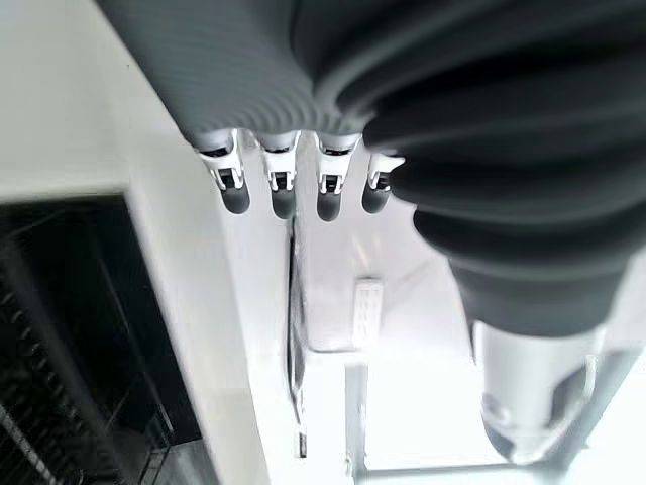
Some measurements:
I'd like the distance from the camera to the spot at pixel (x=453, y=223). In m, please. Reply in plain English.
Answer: Relative to the camera, the spot at pixel (x=453, y=223) sits at a depth of 0.070 meters.
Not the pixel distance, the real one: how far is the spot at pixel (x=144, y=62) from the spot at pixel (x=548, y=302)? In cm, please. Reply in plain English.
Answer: The segment joining the spot at pixel (x=144, y=62) and the spot at pixel (x=548, y=302) has a length of 10.3 centimeters.
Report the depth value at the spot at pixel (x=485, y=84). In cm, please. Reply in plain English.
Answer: The spot at pixel (x=485, y=84) appears at a camera distance of 5.1 centimeters.
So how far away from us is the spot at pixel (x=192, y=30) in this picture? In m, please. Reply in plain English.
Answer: In camera coordinates, the spot at pixel (x=192, y=30) has a depth of 0.060 meters.
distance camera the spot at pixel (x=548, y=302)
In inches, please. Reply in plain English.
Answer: The spot at pixel (x=548, y=302) appears at a camera distance of 2.7 inches.
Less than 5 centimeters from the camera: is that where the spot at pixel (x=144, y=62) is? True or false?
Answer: False.
